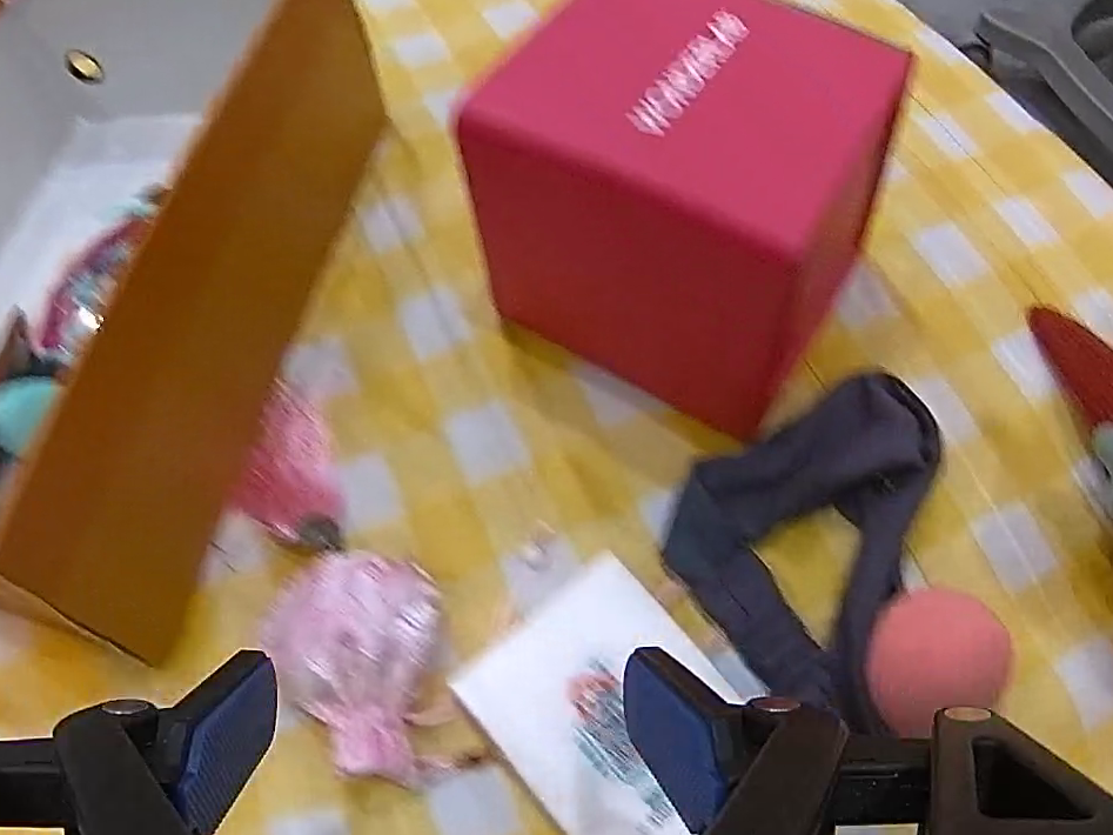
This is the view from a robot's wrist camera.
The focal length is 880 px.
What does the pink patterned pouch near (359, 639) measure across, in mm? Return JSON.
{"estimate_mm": 55}
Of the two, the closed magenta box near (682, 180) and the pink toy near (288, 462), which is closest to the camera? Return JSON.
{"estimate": "closed magenta box"}
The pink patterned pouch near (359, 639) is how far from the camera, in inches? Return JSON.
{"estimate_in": 10.6}
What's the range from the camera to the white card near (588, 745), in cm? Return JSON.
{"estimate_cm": 25.2}
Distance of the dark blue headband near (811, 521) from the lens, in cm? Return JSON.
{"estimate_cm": 28.8}
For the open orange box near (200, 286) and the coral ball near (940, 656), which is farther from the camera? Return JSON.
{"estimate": "open orange box"}
